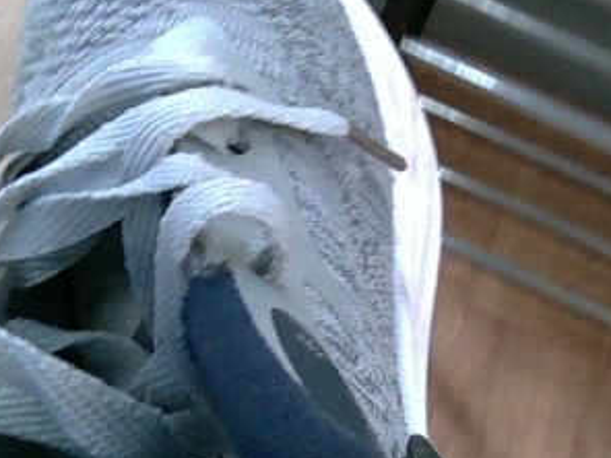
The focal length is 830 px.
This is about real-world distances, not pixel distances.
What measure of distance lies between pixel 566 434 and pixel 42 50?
49.9 cm

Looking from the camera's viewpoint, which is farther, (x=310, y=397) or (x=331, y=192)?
(x=331, y=192)

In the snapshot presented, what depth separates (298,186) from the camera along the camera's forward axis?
116mm

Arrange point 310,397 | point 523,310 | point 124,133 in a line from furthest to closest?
1. point 523,310
2. point 124,133
3. point 310,397

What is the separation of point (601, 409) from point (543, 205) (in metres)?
0.166

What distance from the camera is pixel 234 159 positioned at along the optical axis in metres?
0.109

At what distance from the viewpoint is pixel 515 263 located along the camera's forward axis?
2.036 ft

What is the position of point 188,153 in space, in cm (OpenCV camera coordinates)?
(-1.5, -0.9, 10.4)

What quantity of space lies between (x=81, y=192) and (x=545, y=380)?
532mm

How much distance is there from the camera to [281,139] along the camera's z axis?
0.120 meters

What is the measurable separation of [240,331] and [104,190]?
34 millimetres

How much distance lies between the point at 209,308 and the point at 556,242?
597mm

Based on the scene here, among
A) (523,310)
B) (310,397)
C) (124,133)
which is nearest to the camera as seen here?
(310,397)

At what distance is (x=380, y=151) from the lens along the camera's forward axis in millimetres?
144

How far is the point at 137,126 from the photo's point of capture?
0.345 ft

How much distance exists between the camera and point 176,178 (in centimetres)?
9.3

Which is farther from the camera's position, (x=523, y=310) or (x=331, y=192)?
(x=523, y=310)

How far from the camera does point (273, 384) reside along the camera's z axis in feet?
0.233

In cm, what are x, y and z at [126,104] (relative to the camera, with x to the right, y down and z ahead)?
(-2.6, -1.8, 12.1)

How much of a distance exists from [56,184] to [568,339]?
0.549m

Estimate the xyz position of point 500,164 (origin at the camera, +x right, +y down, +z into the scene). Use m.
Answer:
(0.156, -0.051, 0.657)

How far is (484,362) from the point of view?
0.578 metres
